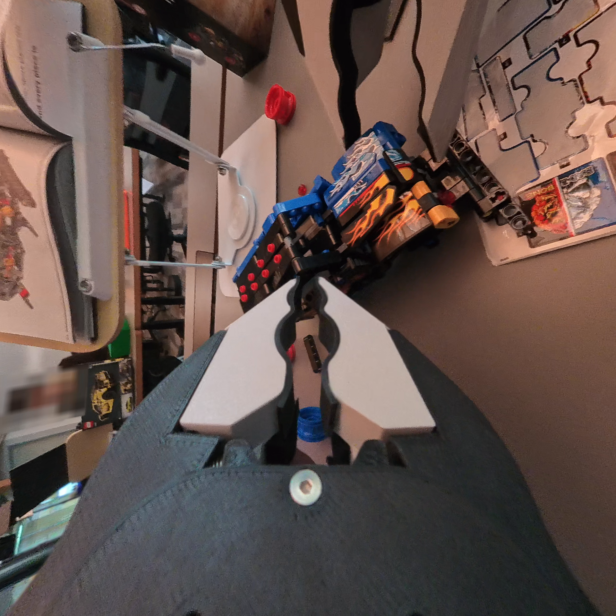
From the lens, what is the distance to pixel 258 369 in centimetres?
7.9

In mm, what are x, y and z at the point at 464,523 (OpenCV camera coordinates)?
(27, 37, 45)

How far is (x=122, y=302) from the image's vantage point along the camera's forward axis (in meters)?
0.265

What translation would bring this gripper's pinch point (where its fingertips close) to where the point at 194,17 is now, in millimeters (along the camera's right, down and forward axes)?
(-118, -287, 117)

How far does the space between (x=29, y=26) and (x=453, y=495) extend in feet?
1.315

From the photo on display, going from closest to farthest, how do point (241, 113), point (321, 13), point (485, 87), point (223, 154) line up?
1. point (321, 13)
2. point (485, 87)
3. point (241, 113)
4. point (223, 154)

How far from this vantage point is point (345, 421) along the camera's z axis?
0.226 feet

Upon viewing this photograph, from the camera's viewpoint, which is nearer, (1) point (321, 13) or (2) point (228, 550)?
(2) point (228, 550)

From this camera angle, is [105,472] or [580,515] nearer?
[105,472]

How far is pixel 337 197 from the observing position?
0.511 ft

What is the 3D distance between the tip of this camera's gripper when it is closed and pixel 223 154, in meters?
0.366

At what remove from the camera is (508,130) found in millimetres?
143

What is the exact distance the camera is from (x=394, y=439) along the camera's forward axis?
6.2 centimetres

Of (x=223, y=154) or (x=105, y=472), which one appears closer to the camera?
(x=105, y=472)

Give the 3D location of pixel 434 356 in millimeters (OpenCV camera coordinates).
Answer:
(87, 33, 178)

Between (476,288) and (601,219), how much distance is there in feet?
0.189

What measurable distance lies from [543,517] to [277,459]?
0.212 meters

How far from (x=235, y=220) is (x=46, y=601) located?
1.220 ft

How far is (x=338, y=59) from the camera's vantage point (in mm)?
133

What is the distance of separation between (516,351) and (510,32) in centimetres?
17.3

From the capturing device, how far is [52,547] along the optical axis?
2.095ft

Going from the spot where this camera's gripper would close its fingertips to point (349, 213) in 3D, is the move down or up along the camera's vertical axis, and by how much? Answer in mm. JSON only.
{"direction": "up", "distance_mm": 39}

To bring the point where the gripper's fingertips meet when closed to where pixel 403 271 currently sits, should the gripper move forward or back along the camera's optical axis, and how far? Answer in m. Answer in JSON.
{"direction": "forward", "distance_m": 0.041}

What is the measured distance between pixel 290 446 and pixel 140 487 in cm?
25.7

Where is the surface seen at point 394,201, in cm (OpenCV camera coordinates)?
(4.4, -5.4, 13.2)

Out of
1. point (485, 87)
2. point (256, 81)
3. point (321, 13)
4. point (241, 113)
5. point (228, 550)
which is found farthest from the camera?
point (241, 113)

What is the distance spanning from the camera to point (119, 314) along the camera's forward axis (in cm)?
26.2
